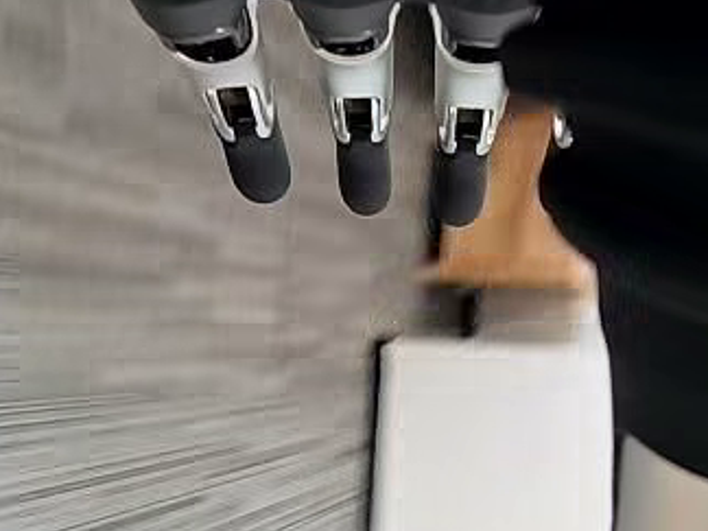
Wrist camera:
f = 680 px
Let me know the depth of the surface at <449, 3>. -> It's roughly 8.6 cm from the lens.
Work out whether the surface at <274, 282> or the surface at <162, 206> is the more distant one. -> The surface at <274, 282>, it's more distant.
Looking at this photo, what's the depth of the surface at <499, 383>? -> I'd say 111.0 cm.
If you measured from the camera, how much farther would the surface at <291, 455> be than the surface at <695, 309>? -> Around 101.5 cm, I think.
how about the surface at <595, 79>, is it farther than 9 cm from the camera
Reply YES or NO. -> NO
